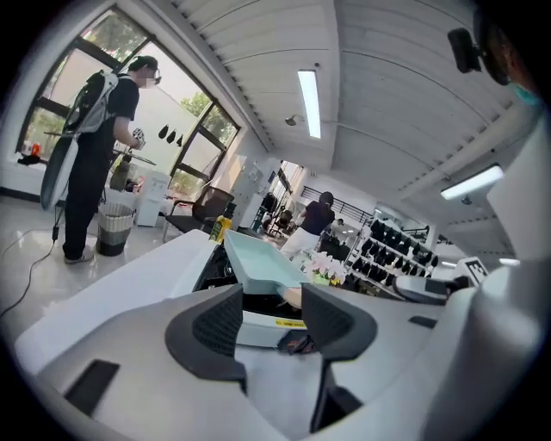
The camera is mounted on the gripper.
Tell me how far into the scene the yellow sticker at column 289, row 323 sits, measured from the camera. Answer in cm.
approx. 19.6 cm
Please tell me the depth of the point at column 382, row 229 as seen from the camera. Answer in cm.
approx. 222.3 cm
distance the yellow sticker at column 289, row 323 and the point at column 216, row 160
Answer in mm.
approx. 3405 mm
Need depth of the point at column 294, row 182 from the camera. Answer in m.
approx. 4.675 m
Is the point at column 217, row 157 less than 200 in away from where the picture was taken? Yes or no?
yes
